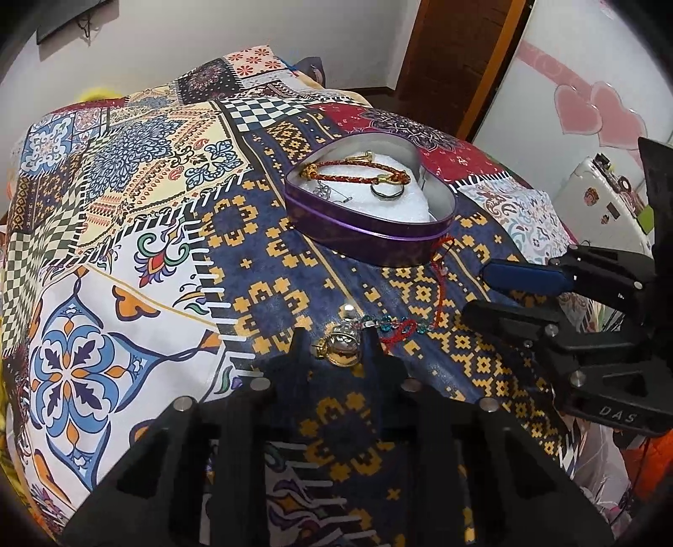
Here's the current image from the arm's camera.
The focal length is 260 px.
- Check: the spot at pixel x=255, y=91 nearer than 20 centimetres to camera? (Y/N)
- N
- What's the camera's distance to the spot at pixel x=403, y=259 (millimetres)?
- approximately 140 millimetres
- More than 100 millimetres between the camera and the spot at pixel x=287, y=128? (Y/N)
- Y
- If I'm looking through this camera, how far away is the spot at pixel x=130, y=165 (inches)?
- approximately 6.8 inches
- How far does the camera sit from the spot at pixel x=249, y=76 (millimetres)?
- approximately 455 millimetres
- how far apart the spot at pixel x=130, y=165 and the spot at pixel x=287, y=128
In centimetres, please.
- approximately 16.1 centimetres
